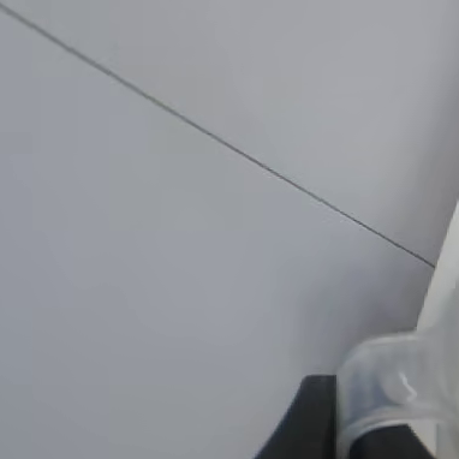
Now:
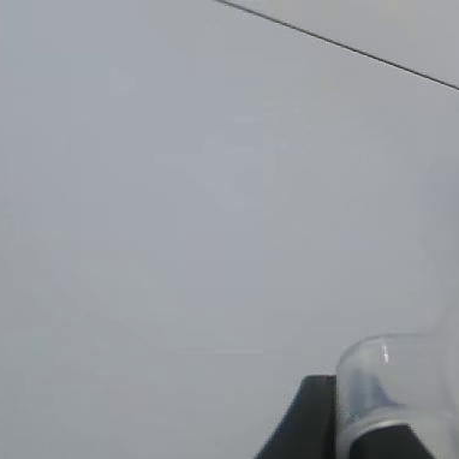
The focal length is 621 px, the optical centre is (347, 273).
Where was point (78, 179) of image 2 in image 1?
out of view
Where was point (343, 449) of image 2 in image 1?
on the gripper
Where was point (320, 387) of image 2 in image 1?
on the gripper
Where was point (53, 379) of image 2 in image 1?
out of view
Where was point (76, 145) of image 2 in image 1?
out of view
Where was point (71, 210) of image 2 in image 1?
out of view
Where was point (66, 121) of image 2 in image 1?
out of view
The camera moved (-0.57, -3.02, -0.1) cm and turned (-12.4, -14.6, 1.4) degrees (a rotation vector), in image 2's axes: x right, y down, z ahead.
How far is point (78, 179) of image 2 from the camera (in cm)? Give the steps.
Match in image 1: out of view, so can't triangulate
Depth by eye ≈ 47.0 cm
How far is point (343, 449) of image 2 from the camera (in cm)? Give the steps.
Match in image 1: it moves with the camera, so can't triangulate
Depth by eye ≈ 10.5 cm
